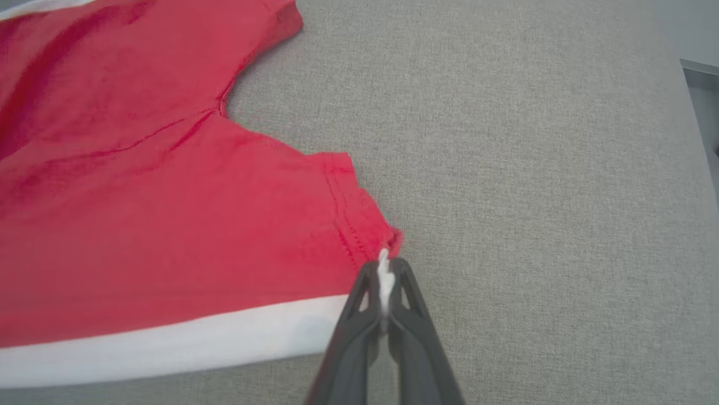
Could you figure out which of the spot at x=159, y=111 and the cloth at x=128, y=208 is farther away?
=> the spot at x=159, y=111
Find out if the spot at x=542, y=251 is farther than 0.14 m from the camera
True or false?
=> true
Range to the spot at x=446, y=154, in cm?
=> 22.3 cm
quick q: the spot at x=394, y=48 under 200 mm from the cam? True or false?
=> false
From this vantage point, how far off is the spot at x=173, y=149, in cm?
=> 21.8 cm
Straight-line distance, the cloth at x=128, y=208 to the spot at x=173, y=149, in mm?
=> 46 mm
